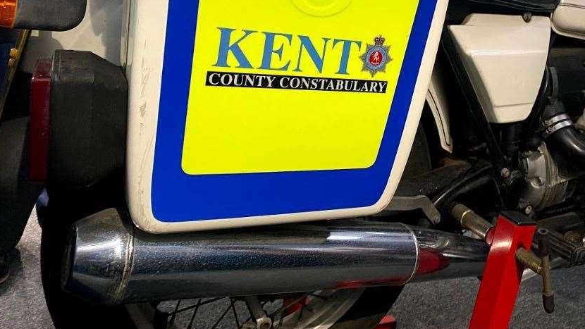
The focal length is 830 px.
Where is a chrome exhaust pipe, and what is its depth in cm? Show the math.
Location: (256, 258)
Edges: (65, 265), (485, 255)
Apparent size = sqrt((485 - 65)^2 + (265 - 255)^2) = 420 px
Physical size ≈ 52.6 cm
Distance from the camera = focal length * physical size / apparent size = 830 * 52.6 / 420 = 103.9 cm
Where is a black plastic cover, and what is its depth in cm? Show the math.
Location: (85, 119)
Edges: (84, 187), (87, 51)
Apparent size = sqrt((87 - 84)^2 + (187 - 51)^2) = 136 px
Physical size ≈ 15.3 cm
Distance from the camera = focal length * physical size / apparent size = 830 * 15.3 / 136 = 93.4 cm
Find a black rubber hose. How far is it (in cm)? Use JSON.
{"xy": [573, 143], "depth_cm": 138.2}
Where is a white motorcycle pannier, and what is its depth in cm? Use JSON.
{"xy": [275, 34], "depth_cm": 95.9}
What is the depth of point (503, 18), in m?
1.318
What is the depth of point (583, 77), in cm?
147.5
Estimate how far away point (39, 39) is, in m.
1.064
